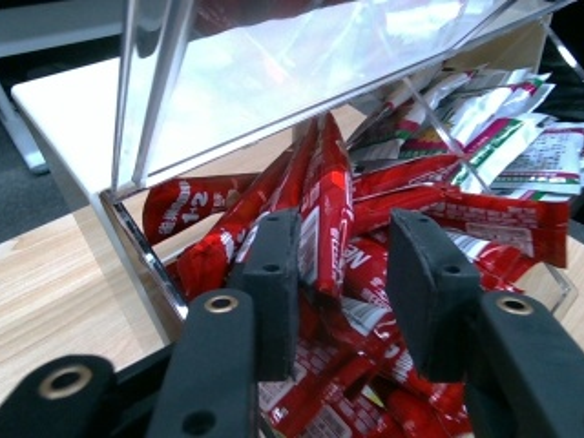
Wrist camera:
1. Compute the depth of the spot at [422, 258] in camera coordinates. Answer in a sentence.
Looking through the camera, the spot at [422, 258] is about 3.0 inches away.
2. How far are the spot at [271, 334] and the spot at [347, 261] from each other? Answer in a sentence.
The distance separating the spot at [271, 334] and the spot at [347, 261] is roughly 2.4 inches.
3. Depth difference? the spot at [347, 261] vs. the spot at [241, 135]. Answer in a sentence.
Seen from the camera, the spot at [347, 261] lies further off than the spot at [241, 135] by about 1.1 inches.
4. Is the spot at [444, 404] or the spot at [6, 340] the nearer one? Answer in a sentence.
Measured from the camera, the closer of the spot at [444, 404] and the spot at [6, 340] is the spot at [444, 404].
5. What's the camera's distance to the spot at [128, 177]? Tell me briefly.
The spot at [128, 177] is at a depth of 3.5 inches.
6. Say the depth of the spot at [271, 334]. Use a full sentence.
The camera's distance to the spot at [271, 334] comes out to 2.9 inches.
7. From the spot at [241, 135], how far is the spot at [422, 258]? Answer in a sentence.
The distance from the spot at [241, 135] to the spot at [422, 258] is 2.2 inches.
